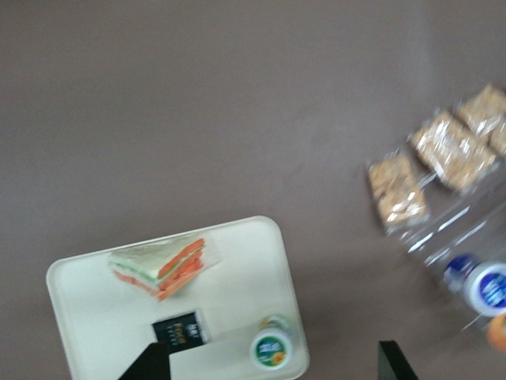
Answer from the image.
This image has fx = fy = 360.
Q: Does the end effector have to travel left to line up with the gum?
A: Yep
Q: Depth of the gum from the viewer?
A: Around 485mm.
